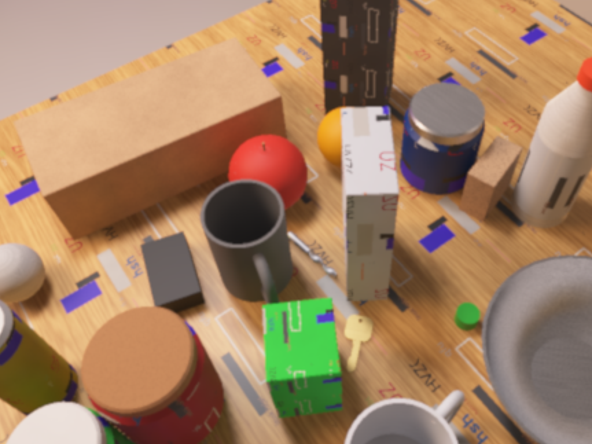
From where this photo was taken, how far away is the ball at (x=11, y=272)?
A. 12.7 inches B. 65.8 inches C. 22.0 inches D. 38.0 inches
C
Give me the depth of the box at (x=359, y=24).
A. 44.5 inches B. 85.2 inches C. 23.2 inches
C
How far back from the lens is pixel (x=407, y=392)?
A. 64.0 inches B. 20.3 inches C. 36.0 inches D. 113.8 inches
B
